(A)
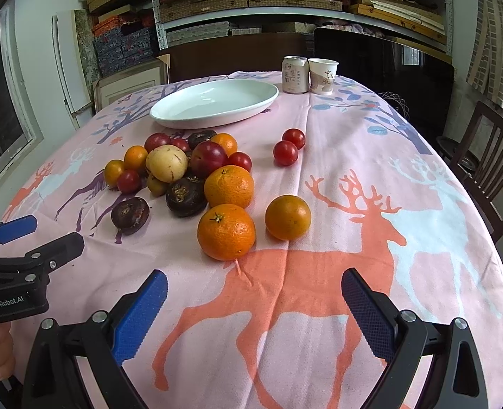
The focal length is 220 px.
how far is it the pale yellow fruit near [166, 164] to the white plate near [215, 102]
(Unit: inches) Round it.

12 inches

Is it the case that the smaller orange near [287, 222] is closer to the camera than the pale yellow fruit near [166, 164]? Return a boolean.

true

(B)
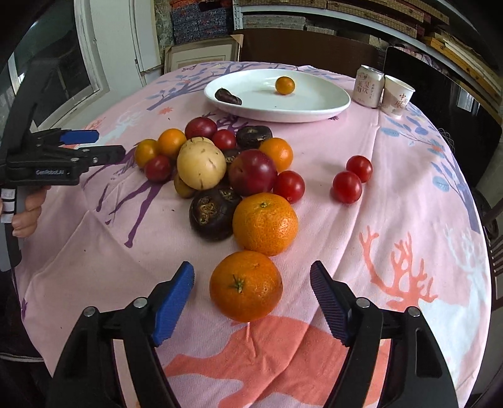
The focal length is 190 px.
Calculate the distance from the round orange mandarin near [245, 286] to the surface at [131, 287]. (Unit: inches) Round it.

4 inches

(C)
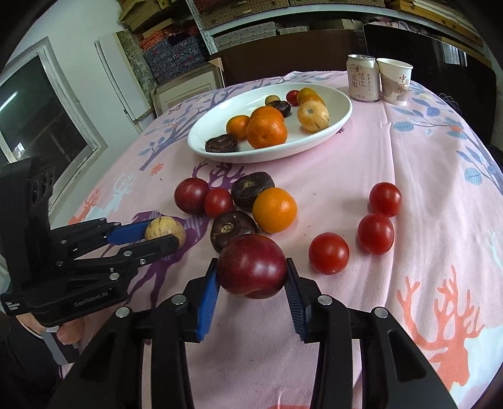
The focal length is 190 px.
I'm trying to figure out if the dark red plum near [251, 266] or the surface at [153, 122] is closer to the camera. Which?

the dark red plum near [251, 266]

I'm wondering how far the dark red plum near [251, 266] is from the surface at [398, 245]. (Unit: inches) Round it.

5 inches

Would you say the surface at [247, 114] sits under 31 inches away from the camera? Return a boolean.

true

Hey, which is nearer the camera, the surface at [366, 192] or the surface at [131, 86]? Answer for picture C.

the surface at [366, 192]

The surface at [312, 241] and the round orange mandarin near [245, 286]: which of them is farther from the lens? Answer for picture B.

the surface at [312, 241]

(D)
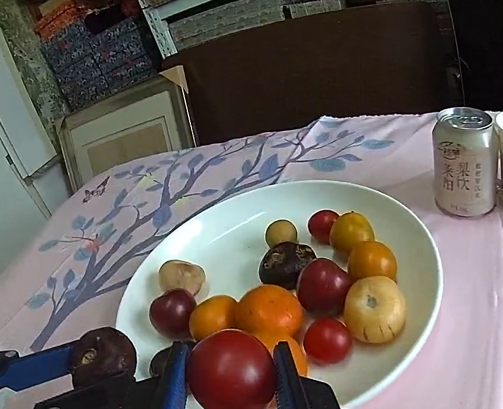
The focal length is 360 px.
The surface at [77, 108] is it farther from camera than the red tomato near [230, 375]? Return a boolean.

true

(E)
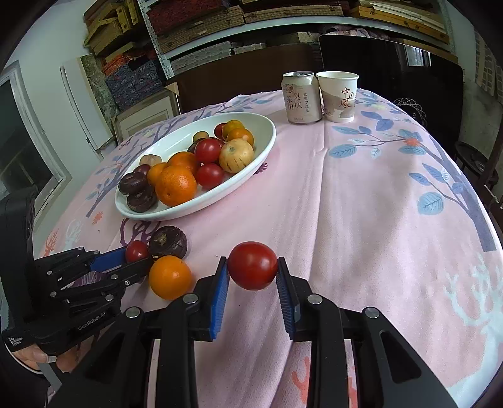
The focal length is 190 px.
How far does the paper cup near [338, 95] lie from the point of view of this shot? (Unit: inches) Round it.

9 inches

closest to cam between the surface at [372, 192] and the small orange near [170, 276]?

the small orange near [170, 276]

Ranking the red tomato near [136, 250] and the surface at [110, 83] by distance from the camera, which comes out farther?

the surface at [110, 83]

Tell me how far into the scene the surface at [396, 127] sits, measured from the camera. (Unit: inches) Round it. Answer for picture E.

9 inches

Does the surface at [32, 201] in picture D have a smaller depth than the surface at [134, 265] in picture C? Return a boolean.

false

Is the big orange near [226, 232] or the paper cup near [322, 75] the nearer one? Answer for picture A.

the big orange

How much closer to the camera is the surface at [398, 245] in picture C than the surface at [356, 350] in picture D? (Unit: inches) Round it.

4 inches

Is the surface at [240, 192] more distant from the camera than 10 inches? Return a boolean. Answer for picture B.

false

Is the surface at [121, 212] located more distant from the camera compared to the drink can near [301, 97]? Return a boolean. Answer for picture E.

false

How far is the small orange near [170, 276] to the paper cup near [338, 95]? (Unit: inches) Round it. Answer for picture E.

13 inches

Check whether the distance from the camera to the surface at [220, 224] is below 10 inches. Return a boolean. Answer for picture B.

true

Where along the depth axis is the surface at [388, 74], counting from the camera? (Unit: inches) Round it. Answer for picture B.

24 inches

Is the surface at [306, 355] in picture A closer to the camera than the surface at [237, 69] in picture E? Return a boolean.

true

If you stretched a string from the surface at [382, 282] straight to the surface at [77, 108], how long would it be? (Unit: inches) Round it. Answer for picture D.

63 inches

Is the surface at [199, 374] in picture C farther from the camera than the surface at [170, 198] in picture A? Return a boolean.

false

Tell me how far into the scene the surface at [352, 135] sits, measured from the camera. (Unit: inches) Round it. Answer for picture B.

10 inches

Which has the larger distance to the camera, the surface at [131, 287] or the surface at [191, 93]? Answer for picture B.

the surface at [191, 93]

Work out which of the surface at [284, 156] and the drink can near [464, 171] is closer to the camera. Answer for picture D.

the drink can near [464, 171]

